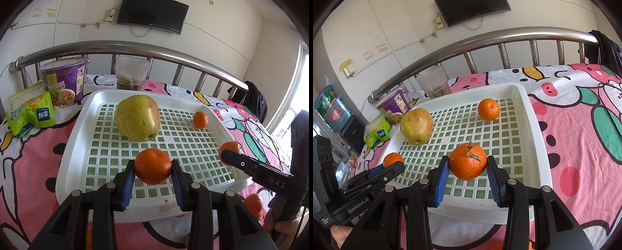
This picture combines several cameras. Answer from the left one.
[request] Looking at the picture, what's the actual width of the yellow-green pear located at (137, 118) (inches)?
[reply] Something like 2.7 inches.
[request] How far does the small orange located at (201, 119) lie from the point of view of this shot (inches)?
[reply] 9.4 inches.
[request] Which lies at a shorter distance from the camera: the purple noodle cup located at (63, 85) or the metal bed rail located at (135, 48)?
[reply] The closer one is the purple noodle cup.
